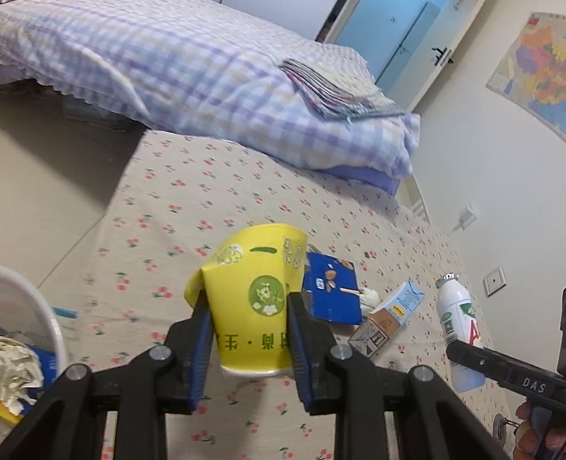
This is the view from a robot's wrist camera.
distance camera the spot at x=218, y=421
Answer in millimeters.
185mm.
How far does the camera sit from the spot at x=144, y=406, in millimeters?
50mm.
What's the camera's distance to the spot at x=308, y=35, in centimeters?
186.1cm.
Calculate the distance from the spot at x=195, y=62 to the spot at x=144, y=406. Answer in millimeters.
554mm.
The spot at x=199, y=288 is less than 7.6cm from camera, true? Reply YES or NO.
NO.
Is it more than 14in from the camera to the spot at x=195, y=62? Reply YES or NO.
YES.
